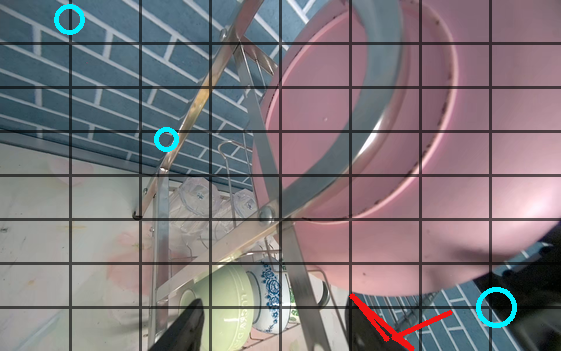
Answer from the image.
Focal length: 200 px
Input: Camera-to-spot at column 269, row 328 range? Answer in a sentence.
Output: In this image, the depth of the spot at column 269, row 328 is roughly 0.311 m.
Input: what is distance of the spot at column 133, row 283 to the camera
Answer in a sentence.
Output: The range from the camera to the spot at column 133, row 283 is 0.314 m.
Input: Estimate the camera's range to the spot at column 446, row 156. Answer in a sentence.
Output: The distance between the camera and the spot at column 446, row 156 comes out to 0.068 m.
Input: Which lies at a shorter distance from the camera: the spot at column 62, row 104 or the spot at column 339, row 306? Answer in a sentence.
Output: Of the spot at column 62, row 104 and the spot at column 339, row 306, the one in front from the camera's view is the spot at column 62, row 104.
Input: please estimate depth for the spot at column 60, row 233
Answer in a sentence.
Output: The estimated depth of the spot at column 60, row 233 from the camera is 0.287 m.
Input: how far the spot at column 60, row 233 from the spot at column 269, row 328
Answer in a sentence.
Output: The distance from the spot at column 60, row 233 to the spot at column 269, row 328 is 0.339 m.
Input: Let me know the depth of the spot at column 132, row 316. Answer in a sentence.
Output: Relative to the camera, the spot at column 132, row 316 sits at a depth of 0.295 m.
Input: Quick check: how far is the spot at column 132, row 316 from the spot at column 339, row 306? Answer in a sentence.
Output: The distance from the spot at column 132, row 316 to the spot at column 339, row 306 is 0.556 m.
